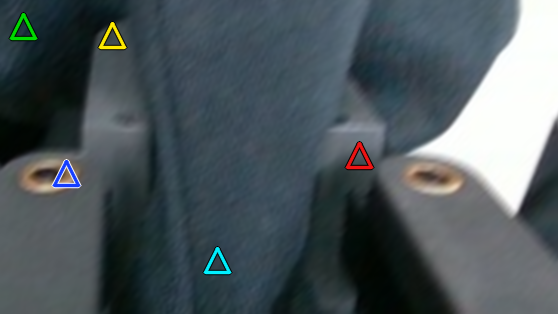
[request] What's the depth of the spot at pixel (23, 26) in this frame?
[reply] 9.5 cm, roughly.
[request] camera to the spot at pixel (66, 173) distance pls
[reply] Around 7.6 cm.
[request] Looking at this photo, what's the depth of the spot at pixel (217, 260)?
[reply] 8.1 cm.
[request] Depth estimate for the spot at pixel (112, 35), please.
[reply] 10.0 cm or so.
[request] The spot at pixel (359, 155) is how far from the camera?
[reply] The depth is 9.0 cm.
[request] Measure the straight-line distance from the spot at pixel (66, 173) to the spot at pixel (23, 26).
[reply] They're about 3.2 cm apart.
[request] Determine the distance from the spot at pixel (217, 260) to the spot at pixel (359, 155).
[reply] Somewhere around 2.3 cm.
